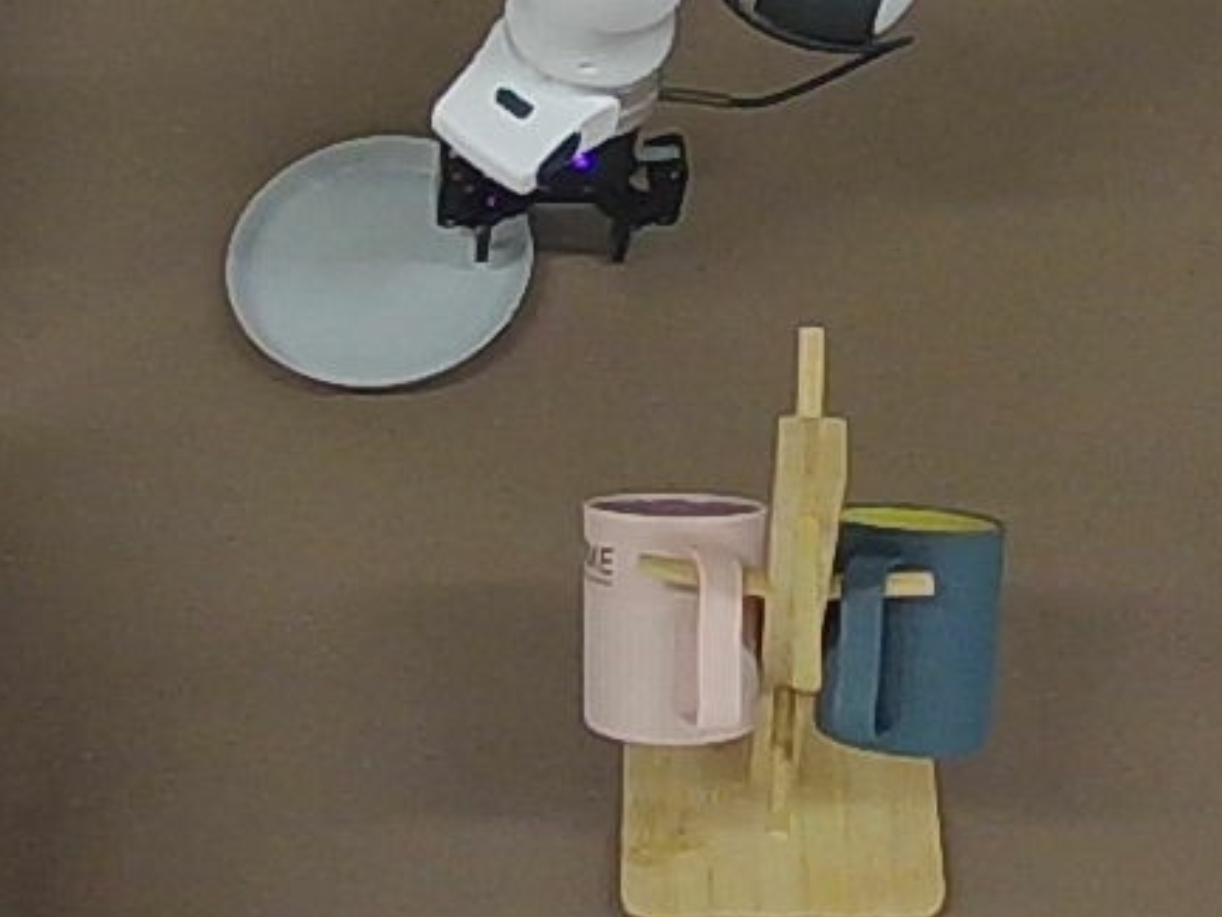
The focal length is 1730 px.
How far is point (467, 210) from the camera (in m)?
1.025
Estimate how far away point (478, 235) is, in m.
1.050
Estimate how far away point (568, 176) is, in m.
0.955
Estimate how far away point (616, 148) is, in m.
0.948
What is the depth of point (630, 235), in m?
1.070
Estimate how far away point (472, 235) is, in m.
1.050
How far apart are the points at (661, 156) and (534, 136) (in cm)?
14.4
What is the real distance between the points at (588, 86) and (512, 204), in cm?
15.1
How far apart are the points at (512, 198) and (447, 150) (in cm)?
4.8
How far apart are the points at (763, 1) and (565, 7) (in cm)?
10.4
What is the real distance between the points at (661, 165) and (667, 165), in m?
0.006
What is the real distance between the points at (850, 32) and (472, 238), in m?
0.300
